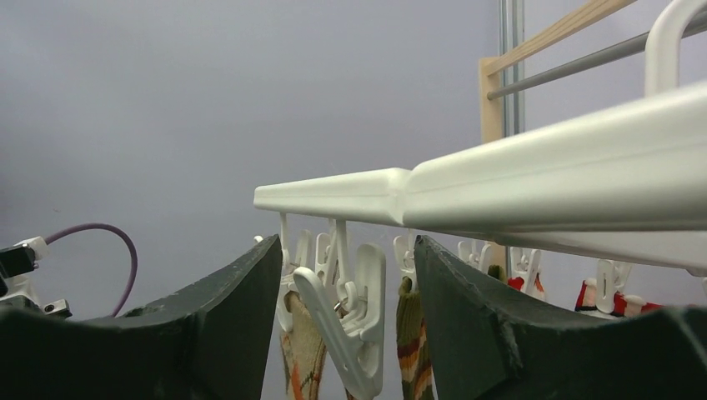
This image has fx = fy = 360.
Q: Is pixel column 67, row 352 further back in the scene than pixel column 478, row 101? Return a boolean.
A: False
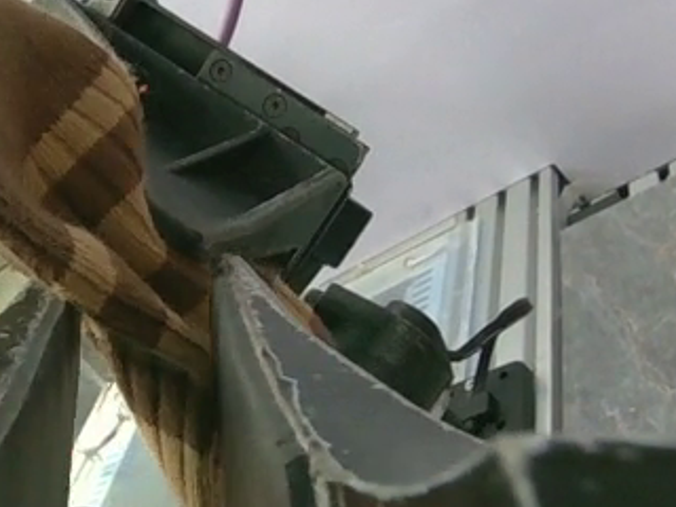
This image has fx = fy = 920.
Q: Is pixel column 104, row 455 further back in the scene than pixel column 649, row 353? Return a boolean.
A: True
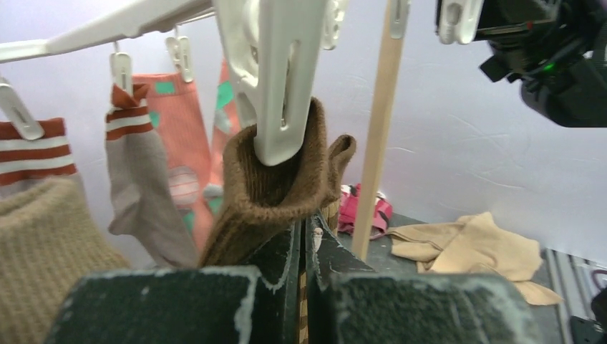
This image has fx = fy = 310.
Q: Is pixel column 580, row 137 further back in the scene than pixel column 418, row 165? Return a boolean.
A: False
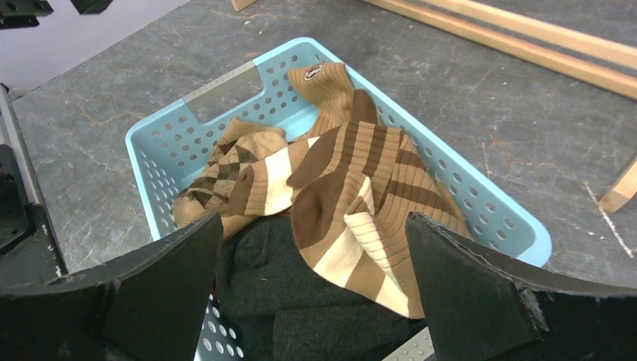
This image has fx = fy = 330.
Q: Is pixel column 38, row 63 further back in the scene than pixel column 521, row 42? Return a boolean.
A: True
